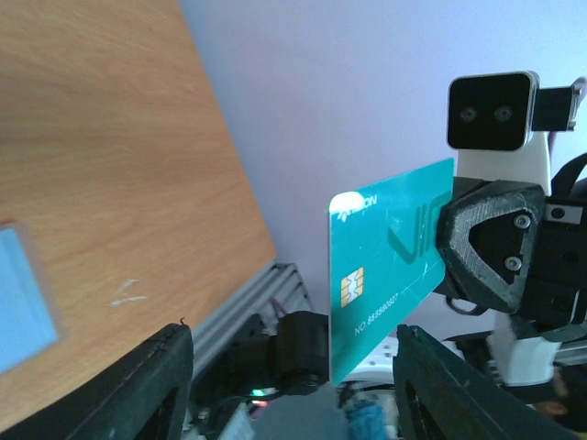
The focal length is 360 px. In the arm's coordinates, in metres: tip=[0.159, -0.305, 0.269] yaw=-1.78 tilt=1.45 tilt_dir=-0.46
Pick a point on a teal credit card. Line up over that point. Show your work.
Teal credit card: at (386, 261)
Going straight down, the gripper lands at: (293, 344)
Gap right in the image ≈ 0.007 m
Gap up in the image ≈ 0.025 m
Image right, in the arm's axes = (cos(yaw), sin(yaw)) = (cos(-1.78), sin(-1.78)) = (-0.208, -0.978)
Image up, in the arm's axes = (-sin(yaw), cos(yaw)) = (0.978, -0.208)
Move = gap right * image right + gap up * image up = 0.007 * (-0.208, -0.978) + 0.025 * (0.978, -0.208) = (0.023, -0.012) m
Target = tip + move = (0.159, -0.305) + (0.023, -0.012) = (0.182, -0.317) m
Distance to move = sqrt(0.023^2 + (-0.012)^2) = 0.026 m
Lined up before the move (within 0.02 m)? 0.026 >= 0.02, so no
